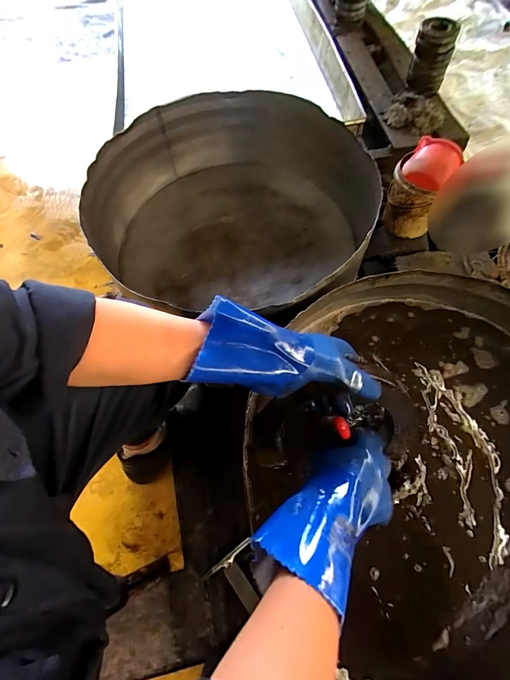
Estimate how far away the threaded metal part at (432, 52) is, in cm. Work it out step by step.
Opposite edges: (442, 17), (420, 95)
Actual size ≈ 27.0 cm
Apparent size = √((442 - 420)² + (95 - 17)²) = 81 px
Focal length ≈ 320 px
Depth = focal length · actual size / apparent size = 320 · 27.0 / 81 = 106.7 cm
